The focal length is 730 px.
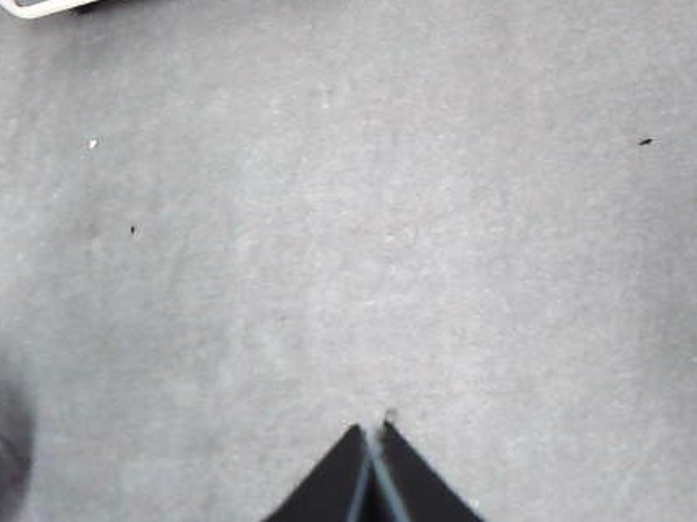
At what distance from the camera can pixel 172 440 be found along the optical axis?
32.6cm

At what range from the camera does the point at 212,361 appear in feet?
1.09

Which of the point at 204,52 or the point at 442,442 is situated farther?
the point at 204,52

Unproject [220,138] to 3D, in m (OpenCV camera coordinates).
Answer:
(-0.065, -0.062, 0.376)

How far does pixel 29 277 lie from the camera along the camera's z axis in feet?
1.28

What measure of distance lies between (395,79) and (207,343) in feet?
0.50

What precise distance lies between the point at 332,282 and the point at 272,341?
3.8 cm

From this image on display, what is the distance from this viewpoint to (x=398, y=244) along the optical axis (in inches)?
12.58

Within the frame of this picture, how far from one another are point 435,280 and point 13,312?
0.738 feet

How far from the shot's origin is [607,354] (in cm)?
27.0

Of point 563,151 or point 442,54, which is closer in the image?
point 563,151

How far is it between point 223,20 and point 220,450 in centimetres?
23.0

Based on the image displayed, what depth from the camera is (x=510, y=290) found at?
11.55 inches

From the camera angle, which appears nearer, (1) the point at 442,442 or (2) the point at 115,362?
(1) the point at 442,442

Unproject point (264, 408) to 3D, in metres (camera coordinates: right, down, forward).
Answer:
(-0.037, 0.064, 0.315)

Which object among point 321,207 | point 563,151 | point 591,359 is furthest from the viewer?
point 321,207

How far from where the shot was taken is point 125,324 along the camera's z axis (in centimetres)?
35.8

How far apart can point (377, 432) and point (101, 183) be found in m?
0.21

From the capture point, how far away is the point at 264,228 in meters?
0.35

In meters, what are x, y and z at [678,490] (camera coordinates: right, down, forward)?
(0.114, 0.080, 0.246)

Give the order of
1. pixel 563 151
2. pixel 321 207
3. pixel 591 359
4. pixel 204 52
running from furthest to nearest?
pixel 204 52, pixel 321 207, pixel 563 151, pixel 591 359

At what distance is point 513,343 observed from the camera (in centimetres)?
28.5

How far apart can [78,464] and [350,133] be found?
0.20 meters
